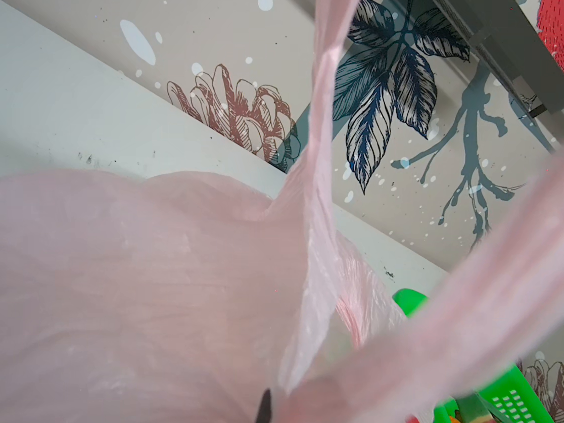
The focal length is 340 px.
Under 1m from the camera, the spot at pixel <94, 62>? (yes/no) yes
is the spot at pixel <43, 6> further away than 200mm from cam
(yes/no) yes
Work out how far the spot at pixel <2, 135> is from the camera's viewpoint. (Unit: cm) 31.3cm
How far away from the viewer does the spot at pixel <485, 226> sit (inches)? 34.2in
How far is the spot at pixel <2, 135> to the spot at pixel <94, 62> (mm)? 224mm
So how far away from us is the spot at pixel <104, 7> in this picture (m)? 0.483m
